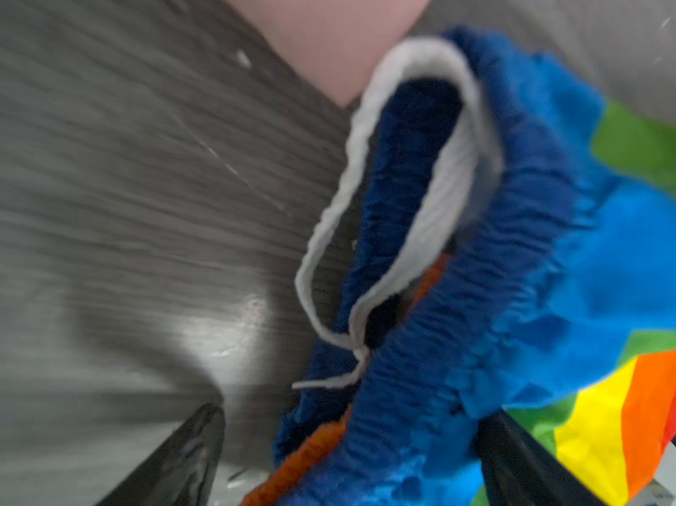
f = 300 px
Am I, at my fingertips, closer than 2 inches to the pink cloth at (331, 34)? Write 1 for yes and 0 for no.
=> 0
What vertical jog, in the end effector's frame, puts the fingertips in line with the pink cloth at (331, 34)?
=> 3.9 inches up
